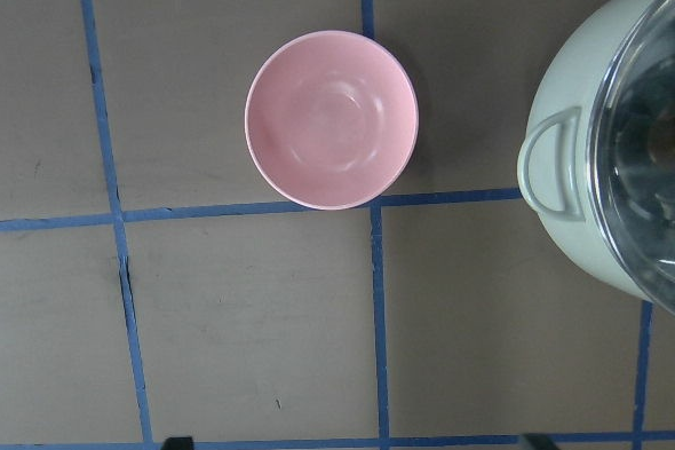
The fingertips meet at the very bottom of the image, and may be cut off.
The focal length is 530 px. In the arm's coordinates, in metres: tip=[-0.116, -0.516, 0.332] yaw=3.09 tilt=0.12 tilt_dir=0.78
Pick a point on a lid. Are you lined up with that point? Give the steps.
Lid: pixel (633, 119)
Where the gripper would land: (355, 250)
Gap right in the picture ≈ 0.210 m
Gap up in the picture ≈ 0.111 m
Picture right, in the arm's axes = (cos(yaw), sin(yaw)) = (cos(3.09), sin(3.09)) = (-0.999, 0.052)
Picture up, in the arm's axes = (-sin(yaw), cos(yaw)) = (-0.052, -0.999)
Move = gap right * picture right + gap up * picture up = 0.210 * (-0.999, 0.052) + 0.111 * (-0.052, -0.999) = (-0.216, -0.100) m
New position = tip + move = (-0.116, -0.516) + (-0.216, -0.100) = (-0.332, -0.616) m
Distance to move = sqrt((-0.216)^2 + (-0.100)^2) = 0.238 m
Lined up (within 0.02 m)? 0.238 >= 0.02, so no
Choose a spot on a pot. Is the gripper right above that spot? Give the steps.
Pot: pixel (597, 152)
Where the gripper would land: (355, 250)
Gap right in the picture ≈ 0.151 m
Gap up in the picture ≈ 0.087 m
Picture right, in the arm's axes = (cos(yaw), sin(yaw)) = (cos(3.09), sin(3.09)) = (-0.999, 0.052)
Picture up, in the arm's axes = (-sin(yaw), cos(yaw)) = (-0.052, -0.999)
Move = gap right * picture right + gap up * picture up = 0.151 * (-0.999, 0.052) + 0.087 * (-0.052, -0.999) = (-0.155, -0.079) m
New position = tip + move = (-0.116, -0.516) + (-0.155, -0.079) = (-0.271, -0.595) m
Distance to move = sqrt((-0.155)^2 + (-0.079)^2) = 0.174 m
Lined up (within 0.02 m)? 0.174 >= 0.02, so no
